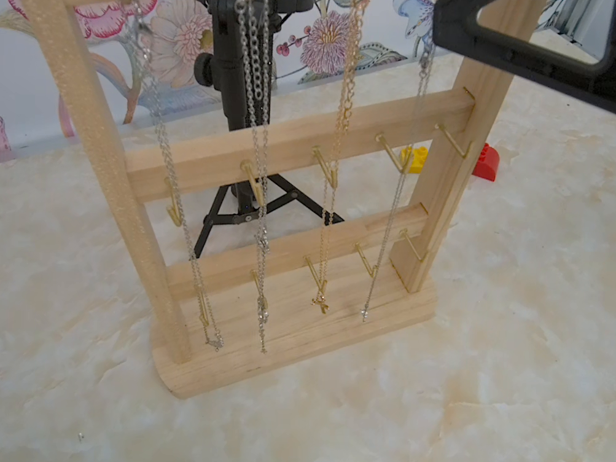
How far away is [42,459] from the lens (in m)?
0.279

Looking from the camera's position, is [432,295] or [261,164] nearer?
[261,164]

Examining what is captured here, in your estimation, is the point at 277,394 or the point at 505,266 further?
the point at 505,266

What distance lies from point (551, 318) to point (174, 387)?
334mm

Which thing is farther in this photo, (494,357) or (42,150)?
(42,150)

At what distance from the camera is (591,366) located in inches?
13.60

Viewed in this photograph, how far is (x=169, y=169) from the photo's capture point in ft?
0.687

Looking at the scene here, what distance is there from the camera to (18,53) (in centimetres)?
45.4

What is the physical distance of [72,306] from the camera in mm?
359

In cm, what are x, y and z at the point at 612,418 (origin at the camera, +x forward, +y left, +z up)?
(31.7, -24.2, -14.0)

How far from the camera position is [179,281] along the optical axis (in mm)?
267

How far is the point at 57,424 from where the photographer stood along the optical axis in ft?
0.965

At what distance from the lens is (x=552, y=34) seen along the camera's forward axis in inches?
28.64

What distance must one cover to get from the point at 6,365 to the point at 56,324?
0.148 feet

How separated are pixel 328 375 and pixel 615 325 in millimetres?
268

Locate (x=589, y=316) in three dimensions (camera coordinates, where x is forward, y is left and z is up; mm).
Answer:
(377, -260, -75)

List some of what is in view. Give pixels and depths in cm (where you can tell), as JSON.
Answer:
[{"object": "jewelry display stand", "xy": [295, 160], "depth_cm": 23.4}, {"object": "thin silver necklace", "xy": [397, 198]}, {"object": "black tripod", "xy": [243, 193]}]

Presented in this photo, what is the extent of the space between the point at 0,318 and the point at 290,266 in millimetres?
262
